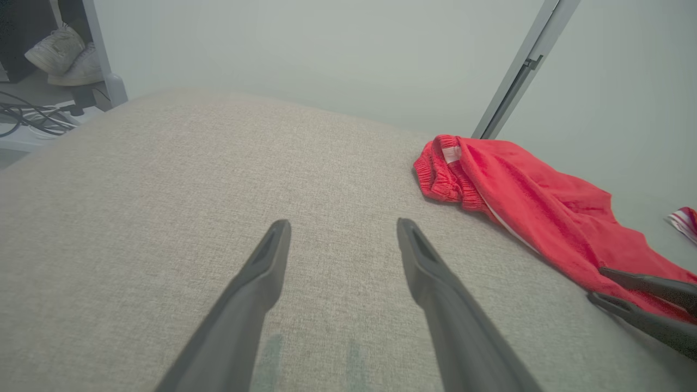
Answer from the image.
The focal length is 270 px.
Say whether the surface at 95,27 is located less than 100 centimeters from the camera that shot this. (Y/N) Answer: Y
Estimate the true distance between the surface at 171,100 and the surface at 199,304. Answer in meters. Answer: Roughly 0.319 meters
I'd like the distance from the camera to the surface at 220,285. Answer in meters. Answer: Roughly 0.170 meters
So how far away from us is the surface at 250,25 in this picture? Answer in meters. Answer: Roughly 0.574 meters
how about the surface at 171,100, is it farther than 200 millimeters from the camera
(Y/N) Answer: Y
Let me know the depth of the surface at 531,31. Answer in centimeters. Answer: Roughly 56.9 centimeters
